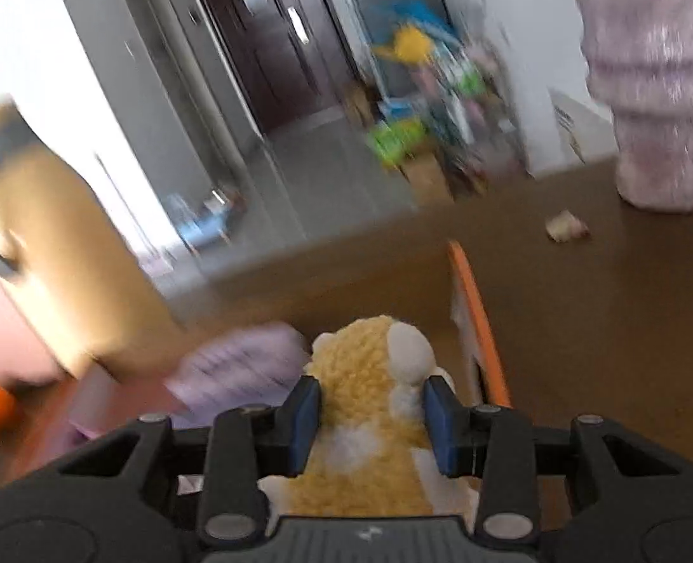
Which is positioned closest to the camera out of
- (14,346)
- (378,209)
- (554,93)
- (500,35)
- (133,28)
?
(14,346)

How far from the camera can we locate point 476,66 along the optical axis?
63.93 inches

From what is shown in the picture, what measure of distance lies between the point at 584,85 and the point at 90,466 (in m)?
1.190

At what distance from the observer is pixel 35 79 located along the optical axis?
217.9cm

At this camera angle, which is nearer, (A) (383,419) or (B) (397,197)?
(A) (383,419)

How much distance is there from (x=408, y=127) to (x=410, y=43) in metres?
0.473

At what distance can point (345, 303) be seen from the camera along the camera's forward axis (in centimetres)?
32.3

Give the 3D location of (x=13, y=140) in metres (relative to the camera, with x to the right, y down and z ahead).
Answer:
(-0.312, -0.129, 0.346)

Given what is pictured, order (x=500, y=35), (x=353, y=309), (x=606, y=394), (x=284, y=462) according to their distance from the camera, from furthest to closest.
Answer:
1. (x=500, y=35)
2. (x=353, y=309)
3. (x=606, y=394)
4. (x=284, y=462)

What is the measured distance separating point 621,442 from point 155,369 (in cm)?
36.7

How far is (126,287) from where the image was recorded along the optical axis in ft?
1.408

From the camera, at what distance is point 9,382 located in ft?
1.672

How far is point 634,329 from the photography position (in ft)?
0.872

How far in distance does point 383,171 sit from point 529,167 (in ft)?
3.660

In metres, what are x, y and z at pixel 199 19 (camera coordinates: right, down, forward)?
(-1.429, -2.464, 3.837)

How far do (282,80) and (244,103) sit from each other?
0.443 m

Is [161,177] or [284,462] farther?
[161,177]

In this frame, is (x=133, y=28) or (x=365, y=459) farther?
(x=133, y=28)

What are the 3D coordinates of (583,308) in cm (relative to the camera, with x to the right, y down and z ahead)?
(16.5, 1.9, 30.0)

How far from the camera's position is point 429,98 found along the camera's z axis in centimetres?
238.5

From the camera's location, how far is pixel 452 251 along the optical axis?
29.6 cm

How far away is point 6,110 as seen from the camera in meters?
0.340

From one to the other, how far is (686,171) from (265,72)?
4.477 m
